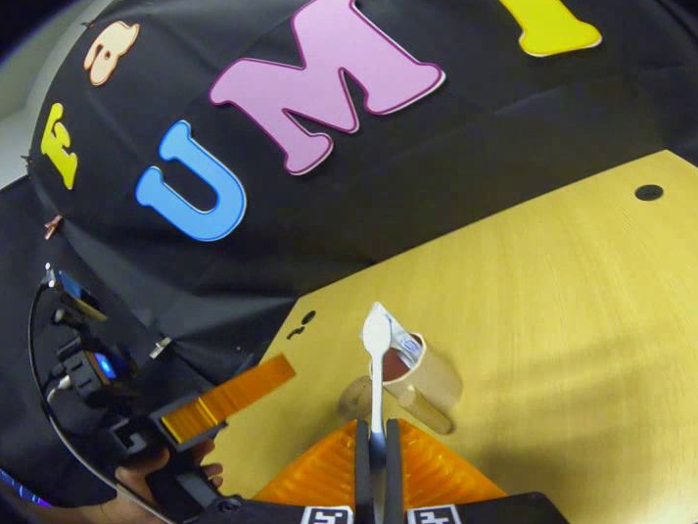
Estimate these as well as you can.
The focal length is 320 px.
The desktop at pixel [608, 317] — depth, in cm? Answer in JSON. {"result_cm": 25.5}
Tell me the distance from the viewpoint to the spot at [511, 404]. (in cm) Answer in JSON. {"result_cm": 26.3}
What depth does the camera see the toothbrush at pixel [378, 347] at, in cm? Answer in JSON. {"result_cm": 15.1}
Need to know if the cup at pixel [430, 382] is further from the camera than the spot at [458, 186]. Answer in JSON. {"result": false}
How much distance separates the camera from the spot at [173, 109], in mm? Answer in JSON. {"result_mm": 550}
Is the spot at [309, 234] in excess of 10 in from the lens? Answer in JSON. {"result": true}
